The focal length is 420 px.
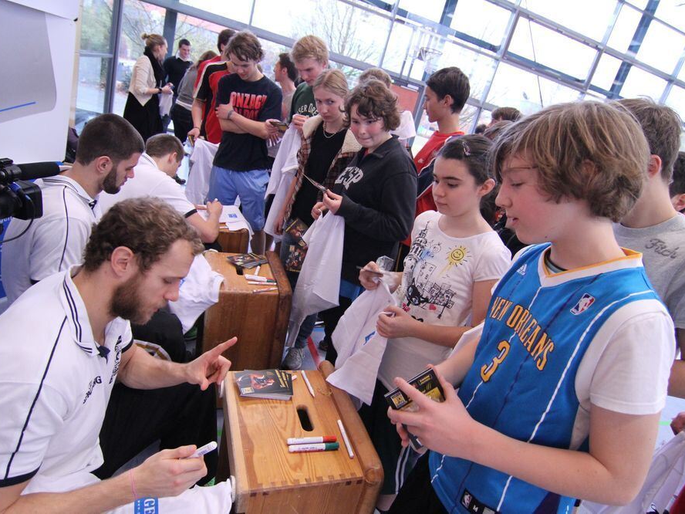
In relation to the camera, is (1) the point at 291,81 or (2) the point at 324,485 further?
(1) the point at 291,81

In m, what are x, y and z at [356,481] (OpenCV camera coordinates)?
(0.04, 0.72, 1.35)

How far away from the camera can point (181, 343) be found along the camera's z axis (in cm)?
215

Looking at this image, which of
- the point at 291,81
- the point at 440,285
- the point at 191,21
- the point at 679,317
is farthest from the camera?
the point at 191,21

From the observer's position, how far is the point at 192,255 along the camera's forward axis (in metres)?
1.34

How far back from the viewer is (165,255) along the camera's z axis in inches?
49.3

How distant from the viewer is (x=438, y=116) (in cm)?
282

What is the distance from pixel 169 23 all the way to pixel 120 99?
51.5 inches

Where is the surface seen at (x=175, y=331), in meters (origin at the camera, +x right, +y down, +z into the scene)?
(-0.84, 0.37, 2.11)

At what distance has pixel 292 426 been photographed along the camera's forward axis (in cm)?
149

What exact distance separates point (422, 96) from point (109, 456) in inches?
298

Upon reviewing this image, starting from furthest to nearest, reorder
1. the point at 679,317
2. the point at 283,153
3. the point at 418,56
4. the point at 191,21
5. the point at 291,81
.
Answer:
the point at 418,56 → the point at 191,21 → the point at 291,81 → the point at 283,153 → the point at 679,317

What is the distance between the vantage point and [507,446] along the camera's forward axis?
82 centimetres

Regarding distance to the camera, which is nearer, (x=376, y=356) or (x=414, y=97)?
(x=376, y=356)

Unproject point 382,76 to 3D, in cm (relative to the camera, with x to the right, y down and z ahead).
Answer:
(28, -126, 295)

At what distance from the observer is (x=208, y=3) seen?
6096 mm

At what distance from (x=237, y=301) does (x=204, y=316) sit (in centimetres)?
22

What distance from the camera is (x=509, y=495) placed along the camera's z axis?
3.04 feet

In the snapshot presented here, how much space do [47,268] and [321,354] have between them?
1805 millimetres

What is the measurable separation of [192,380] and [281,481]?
0.47m

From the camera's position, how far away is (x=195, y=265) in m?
2.21

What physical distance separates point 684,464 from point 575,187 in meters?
1.65

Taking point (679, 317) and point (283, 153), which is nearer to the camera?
point (679, 317)
